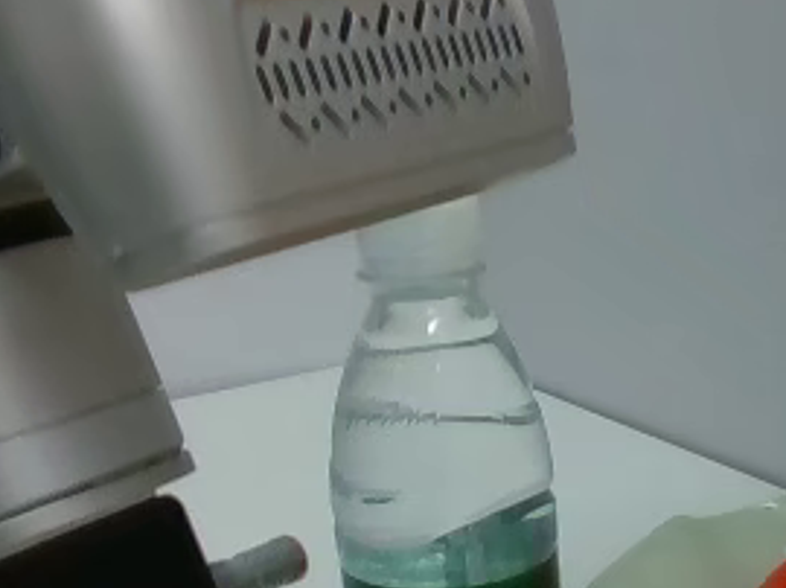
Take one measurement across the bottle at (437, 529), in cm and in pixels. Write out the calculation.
Physical size ≈ 5.7 cm
Edges: (339, 538), (553, 519)
Size in pixels = √((553 - 339)² + (538 - 519)²) = 215 px
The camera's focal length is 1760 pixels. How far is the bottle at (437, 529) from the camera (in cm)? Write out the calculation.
Depth = focal length × physical size / size in pixels = 1760 × 5.7 / 215 = 46.7 cm
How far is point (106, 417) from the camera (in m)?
0.267
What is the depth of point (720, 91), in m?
0.727
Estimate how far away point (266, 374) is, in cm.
97.4
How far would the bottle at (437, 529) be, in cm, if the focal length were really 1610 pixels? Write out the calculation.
Depth = focal length × physical size / size in pixels = 1610 × 5.7 / 215 = 42.7 cm
